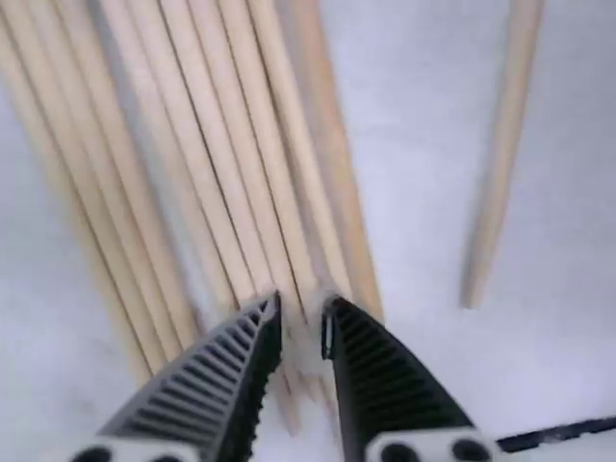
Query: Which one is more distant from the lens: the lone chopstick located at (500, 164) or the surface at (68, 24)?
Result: Looks like the lone chopstick located at (500, 164).
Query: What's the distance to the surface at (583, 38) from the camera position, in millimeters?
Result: Depth: 106 millimeters.
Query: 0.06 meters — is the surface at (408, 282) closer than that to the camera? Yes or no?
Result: No
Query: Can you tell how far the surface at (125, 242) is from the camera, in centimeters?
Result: It's 12.2 centimeters away.
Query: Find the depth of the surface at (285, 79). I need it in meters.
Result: 0.103 meters or so.
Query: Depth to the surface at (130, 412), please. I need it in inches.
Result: It's about 3.4 inches away.
